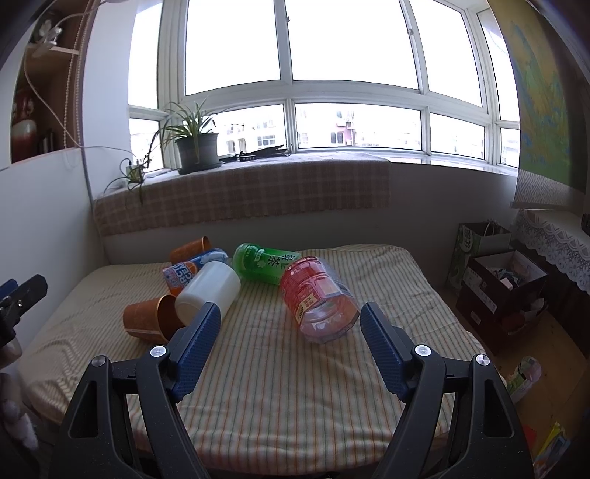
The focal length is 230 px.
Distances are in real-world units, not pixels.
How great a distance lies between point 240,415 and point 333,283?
18.4 cm

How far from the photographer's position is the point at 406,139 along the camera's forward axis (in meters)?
1.212

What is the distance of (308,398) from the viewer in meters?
0.199

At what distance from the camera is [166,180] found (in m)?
0.536

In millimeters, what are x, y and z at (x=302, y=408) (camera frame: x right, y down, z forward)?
(12, 167, 188)

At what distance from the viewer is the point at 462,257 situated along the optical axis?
1.975ft

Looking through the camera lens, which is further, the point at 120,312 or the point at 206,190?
the point at 206,190

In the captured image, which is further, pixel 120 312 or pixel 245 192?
pixel 245 192

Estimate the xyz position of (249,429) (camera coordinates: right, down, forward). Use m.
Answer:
(-0.040, 0.182, 0.166)

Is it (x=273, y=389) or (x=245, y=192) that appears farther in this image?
(x=245, y=192)

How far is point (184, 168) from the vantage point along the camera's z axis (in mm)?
624

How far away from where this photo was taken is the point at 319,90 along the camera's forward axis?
106.0cm

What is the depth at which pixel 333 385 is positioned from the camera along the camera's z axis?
0.693 feet

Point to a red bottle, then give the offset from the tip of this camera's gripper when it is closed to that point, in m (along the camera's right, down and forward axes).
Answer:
(317,299), offset (0.028, 0.023, 0.114)

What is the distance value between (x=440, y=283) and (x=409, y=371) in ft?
2.725

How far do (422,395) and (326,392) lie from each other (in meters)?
0.191

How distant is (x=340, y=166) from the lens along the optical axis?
53.4cm

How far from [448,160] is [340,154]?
977 millimetres
